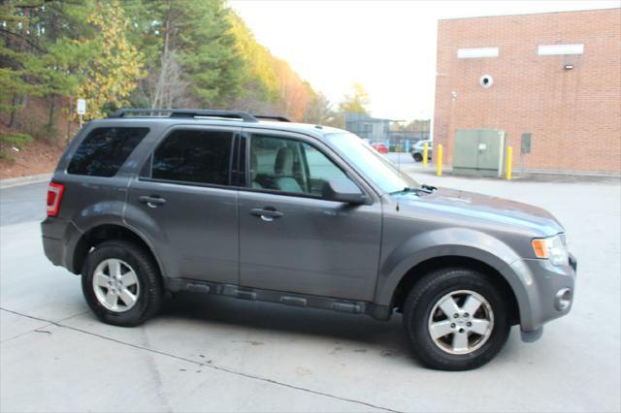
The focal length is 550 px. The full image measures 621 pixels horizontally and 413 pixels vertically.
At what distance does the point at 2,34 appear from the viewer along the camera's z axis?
2036 cm

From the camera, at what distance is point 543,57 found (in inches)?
1062

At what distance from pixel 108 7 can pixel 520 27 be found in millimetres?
19700

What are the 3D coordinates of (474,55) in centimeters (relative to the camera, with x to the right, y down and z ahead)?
(840, -770, 2825)

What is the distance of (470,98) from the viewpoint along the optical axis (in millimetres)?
28609

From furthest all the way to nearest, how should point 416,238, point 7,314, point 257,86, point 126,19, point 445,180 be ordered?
1. point 257,86
2. point 126,19
3. point 445,180
4. point 7,314
5. point 416,238

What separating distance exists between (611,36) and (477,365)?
26.6m

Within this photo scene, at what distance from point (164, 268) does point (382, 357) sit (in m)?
2.00

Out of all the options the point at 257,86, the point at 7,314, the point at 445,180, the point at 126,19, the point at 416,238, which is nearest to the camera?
the point at 416,238

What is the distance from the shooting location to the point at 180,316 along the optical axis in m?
5.30

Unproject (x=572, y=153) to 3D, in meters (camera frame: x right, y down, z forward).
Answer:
(12.63, -2.55, 26.64)

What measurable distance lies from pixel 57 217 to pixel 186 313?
1502mm

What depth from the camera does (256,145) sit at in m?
4.67

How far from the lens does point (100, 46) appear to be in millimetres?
21891

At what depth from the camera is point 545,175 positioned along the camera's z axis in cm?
2461

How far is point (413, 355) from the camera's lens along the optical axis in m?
4.40

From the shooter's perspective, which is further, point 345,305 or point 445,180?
point 445,180

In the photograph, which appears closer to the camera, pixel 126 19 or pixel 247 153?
pixel 247 153

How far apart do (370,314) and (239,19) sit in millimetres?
63068

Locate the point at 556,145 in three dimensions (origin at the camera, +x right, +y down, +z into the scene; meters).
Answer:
(11.97, -2.95, 26.92)

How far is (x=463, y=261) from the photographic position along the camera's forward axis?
4145 mm

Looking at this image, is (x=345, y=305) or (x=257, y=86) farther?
(x=257, y=86)

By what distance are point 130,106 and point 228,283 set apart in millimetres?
28672
